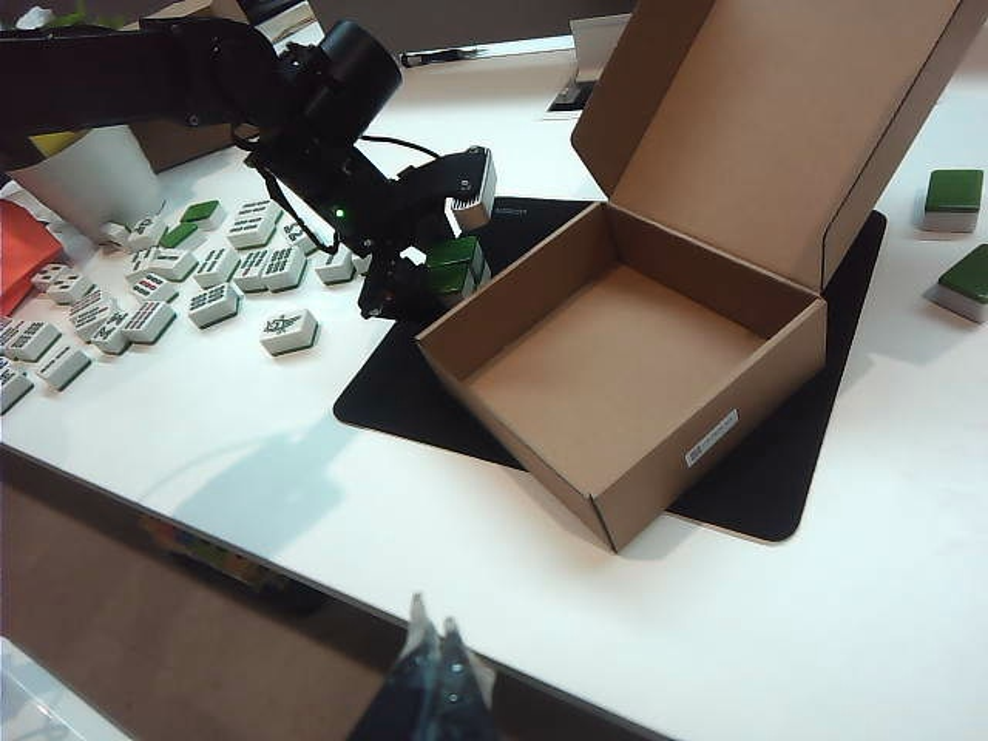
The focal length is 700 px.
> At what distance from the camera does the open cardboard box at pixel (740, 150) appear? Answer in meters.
The open cardboard box at pixel (740, 150) lies at roughly 0.470 m from the camera.
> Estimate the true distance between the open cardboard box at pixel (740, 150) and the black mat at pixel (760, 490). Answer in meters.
The distance from the open cardboard box at pixel (740, 150) to the black mat at pixel (760, 490) is 0.225 m.
